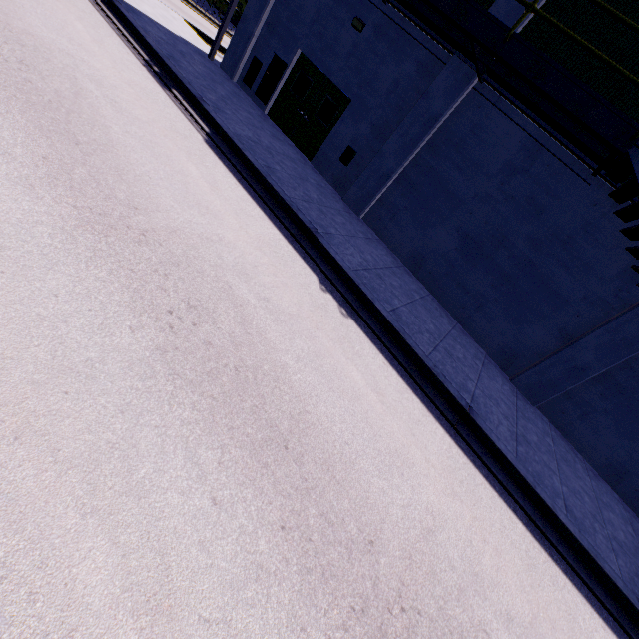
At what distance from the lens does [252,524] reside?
8.71 ft

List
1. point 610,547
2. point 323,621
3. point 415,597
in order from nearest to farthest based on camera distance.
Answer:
point 323,621 < point 415,597 < point 610,547

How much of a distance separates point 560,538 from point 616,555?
170cm

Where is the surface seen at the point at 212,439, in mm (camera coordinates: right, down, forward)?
(-979, 1097, 2914)

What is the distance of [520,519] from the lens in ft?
17.5

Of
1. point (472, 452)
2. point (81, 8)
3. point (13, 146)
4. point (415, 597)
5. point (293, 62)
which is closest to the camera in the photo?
point (415, 597)

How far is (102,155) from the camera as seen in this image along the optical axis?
4.68 metres

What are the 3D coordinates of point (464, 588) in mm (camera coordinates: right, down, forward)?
(1648, 3053, 3625)

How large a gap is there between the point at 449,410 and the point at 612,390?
18.7 ft

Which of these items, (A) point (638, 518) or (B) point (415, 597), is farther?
(A) point (638, 518)

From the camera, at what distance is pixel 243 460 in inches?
117

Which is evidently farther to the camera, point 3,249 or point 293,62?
point 293,62

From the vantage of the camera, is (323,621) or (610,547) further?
(610,547)

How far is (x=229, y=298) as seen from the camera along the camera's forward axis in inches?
172

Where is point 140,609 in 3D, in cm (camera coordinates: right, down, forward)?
(-109, 176, 194)

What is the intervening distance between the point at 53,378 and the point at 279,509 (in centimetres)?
214

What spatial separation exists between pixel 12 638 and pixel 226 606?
1.14 meters

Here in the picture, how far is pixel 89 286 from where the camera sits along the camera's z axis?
10.3 feet

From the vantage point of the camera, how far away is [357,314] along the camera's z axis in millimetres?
6555

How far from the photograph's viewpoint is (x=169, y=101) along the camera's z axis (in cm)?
777

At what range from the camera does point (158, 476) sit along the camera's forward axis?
2457mm

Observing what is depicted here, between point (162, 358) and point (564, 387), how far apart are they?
1016 centimetres

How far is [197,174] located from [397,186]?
6665 mm
